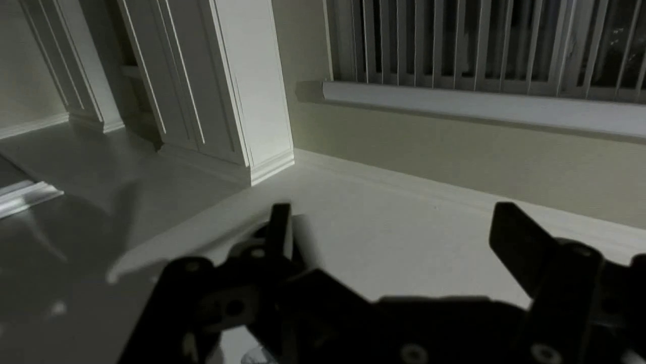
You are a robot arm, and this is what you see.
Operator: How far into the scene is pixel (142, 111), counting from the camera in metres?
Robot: ~3.068 m
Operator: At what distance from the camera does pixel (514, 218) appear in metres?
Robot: ~0.141 m
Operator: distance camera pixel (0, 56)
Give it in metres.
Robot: ~2.852 m
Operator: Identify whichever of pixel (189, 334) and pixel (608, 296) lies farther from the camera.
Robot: pixel (608, 296)
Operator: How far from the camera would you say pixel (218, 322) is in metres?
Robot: ~0.116 m
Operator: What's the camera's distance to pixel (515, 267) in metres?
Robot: ~0.139 m
